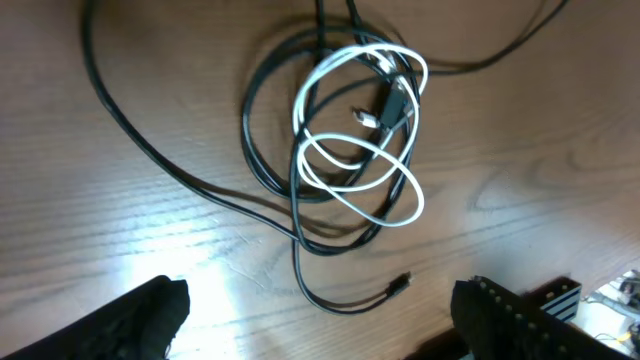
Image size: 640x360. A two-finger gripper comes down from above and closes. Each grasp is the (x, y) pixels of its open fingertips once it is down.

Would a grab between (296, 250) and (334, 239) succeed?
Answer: No

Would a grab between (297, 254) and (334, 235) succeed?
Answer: No

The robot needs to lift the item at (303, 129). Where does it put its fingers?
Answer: [[337, 111], [369, 197]]

